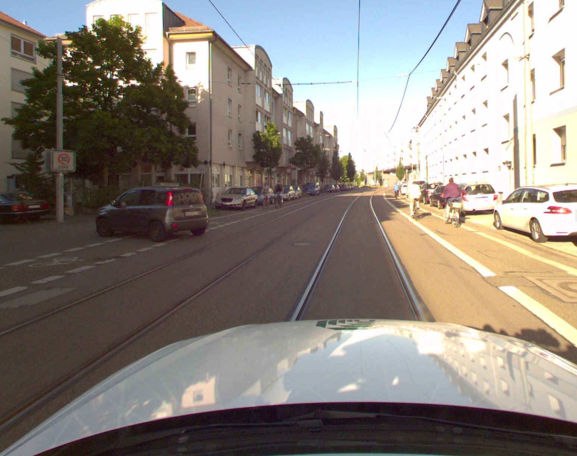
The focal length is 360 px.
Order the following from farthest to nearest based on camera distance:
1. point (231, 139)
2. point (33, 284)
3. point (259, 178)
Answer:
point (259, 178)
point (231, 139)
point (33, 284)

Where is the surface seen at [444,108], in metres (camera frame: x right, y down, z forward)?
(15.99, -11.99, 34.02)

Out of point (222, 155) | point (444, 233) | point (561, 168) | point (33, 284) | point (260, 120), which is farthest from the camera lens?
point (260, 120)

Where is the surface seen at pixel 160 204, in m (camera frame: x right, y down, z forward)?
(-3.38, -0.69, 10.47)

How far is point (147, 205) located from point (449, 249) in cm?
824

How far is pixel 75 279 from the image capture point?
6.71m

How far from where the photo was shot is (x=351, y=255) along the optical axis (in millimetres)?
7632

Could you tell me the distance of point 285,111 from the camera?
48249 mm

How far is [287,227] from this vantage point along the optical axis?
13150 mm

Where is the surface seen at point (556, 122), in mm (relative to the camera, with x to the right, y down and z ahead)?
(11147, -4238, 13206)

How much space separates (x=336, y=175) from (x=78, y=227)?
63.5m

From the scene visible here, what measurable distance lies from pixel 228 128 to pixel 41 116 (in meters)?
13.2

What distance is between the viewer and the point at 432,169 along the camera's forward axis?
1716 inches

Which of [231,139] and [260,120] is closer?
[231,139]

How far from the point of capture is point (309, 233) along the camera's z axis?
1115 centimetres

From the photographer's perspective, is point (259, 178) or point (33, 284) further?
point (259, 178)

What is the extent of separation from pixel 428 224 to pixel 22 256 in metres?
11.7

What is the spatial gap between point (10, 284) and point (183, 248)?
3.34 m

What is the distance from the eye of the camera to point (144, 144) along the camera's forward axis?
2020 cm

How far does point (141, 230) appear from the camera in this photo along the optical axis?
36.1ft

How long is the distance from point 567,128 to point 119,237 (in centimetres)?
1646

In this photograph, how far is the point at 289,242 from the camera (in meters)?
9.74
